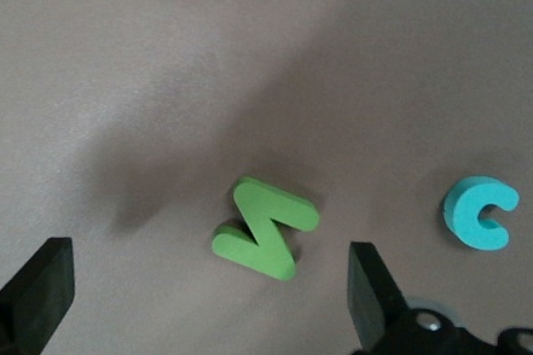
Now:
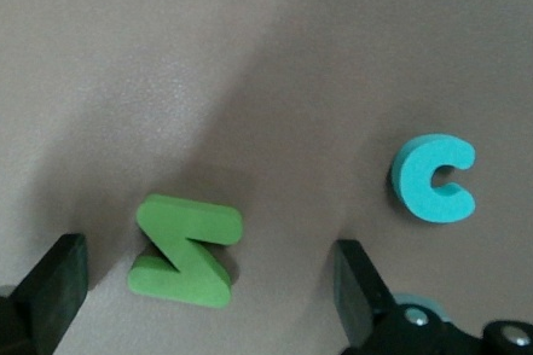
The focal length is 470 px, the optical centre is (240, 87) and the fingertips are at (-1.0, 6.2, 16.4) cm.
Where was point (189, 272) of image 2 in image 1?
[265, 246]
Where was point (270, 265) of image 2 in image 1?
[332, 254]
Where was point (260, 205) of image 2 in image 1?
[332, 204]
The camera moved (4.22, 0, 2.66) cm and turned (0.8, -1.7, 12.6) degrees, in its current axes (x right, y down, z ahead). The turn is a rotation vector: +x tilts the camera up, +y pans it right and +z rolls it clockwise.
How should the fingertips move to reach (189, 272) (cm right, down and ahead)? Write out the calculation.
In image 1: (265, 246)
Lens distortion: small
With the camera's turn undone = (265, 246) rotated by (-0.8, 1.7, -12.6) degrees = (314, 243)
Disparity in x = 314 - 189 = 125 px
Pixels from centre = 314 - 240 = 74 px
Depth = (focal length * move right - pixels from centre * move ahead) / disparity = (470 * 4.22 - 74 * 2.66) / 125 = (1983.4 - 196.84) / 125 = 1786.56 / 125 = 14.3 cm
Right of the camera = (x - centre x) * depth / focal length = (189 - 240) * 14.3 / 470 = -1.6 cm
Down from the camera = (y - centre y) * depth / focal length = (272 - 87) * 14.3 / 470 = 5.6 cm
Offset = (right, down, depth) - fingertips = (-1.6, 5.6, 14.3) - (-1.0, 6.2, 16.4) = (-0.6, -0.6, -2.1) cm
Between the fingers? yes
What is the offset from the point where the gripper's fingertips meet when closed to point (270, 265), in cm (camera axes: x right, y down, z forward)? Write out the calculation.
In image 1: (332, 254)
Lens distortion: small
With the camera's turn undone = (332, 254) rotated by (-0.8, 1.7, -12.6) degrees = (382, 237)
Disparity in x = 382 - 270 = 112 px
Pixels from centre = 382 - 240 = 142 px
Depth = (focal length * move right - pixels from centre * move ahead) / disparity = (470 * 4.22 - 142 * 2.66) / 112 = (1983.4 - 377.72) / 112 = 1605.68 / 112 = 14.3 cm
Right of the camera = (x - centre x) * depth / focal length = (270 - 240) * 14.3 / 470 = 0.9 cm
Down from the camera = (y - centre y) * depth / focal length = (265 - 87) * 14.3 / 470 = 5.4 cm
Offset = (right, down, depth) - fingertips = (0.9, 5.4, 14.3) - (-1.0, 6.2, 16.4) = (1.9, -0.8, -2.1) cm
Between the fingers? yes
